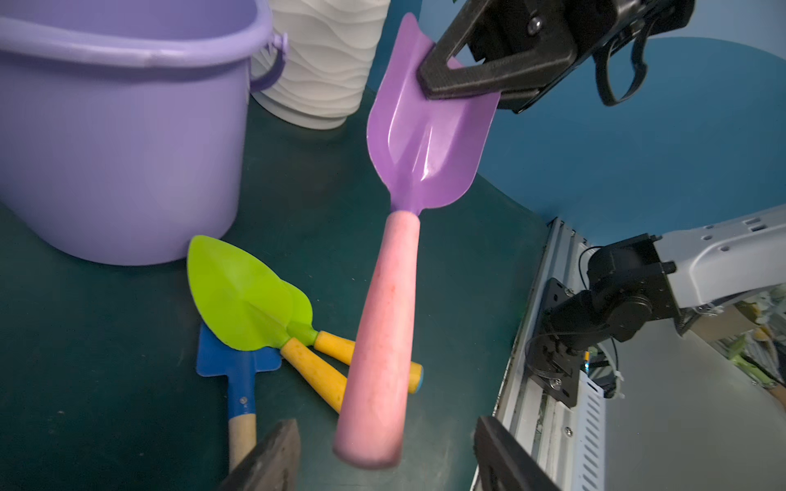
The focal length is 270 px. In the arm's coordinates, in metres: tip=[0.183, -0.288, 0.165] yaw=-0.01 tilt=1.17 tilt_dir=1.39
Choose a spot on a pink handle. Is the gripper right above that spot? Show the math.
Pink handle: at (384, 341)
Going straight down, the gripper lands at: (388, 417)
Error right in the picture: about -0.007 m
Error up in the picture: about 0.019 m
Picture right, in the arm's axes = (cos(yaw), sin(yaw)) = (cos(-0.01), sin(-0.01)) = (1.000, -0.010)
Picture up, in the arm's axes = (-sin(yaw), cos(yaw)) = (0.010, 1.000)
Move = error right * picture right + error up * picture up = -0.007 * (1.000, -0.010) + 0.019 * (0.010, 1.000) = (-0.007, 0.019) m
New position = tip + move = (0.183, -0.288) + (-0.007, 0.019) = (0.176, -0.269) m
Length of the move = sqrt((-0.007)^2 + 0.019^2) = 0.02025 m
Lined up (within 0.02 m)? 0.02025 >= 0.02, so no
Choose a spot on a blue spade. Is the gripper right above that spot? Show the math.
Blue spade: at (231, 361)
Going straight down, the gripper lands at: (388, 417)
Error right in the picture: about -0.073 m
Error up in the picture: about 0.054 m
Picture right, in the arm's axes = (cos(yaw), sin(yaw)) = (cos(-0.01), sin(-0.01)) = (1.000, -0.010)
Picture up, in the arm's axes = (-sin(yaw), cos(yaw)) = (0.010, 1.000)
Move = error right * picture right + error up * picture up = -0.073 * (1.000, -0.010) + 0.054 * (0.010, 1.000) = (-0.072, 0.055) m
New position = tip + move = (0.183, -0.288) + (-0.072, 0.055) = (0.111, -0.233) m
Length of the move = sqrt((-0.072)^2 + 0.055^2) = 0.091 m
Lined up (within 0.02 m)? 0.091 >= 0.02, so no
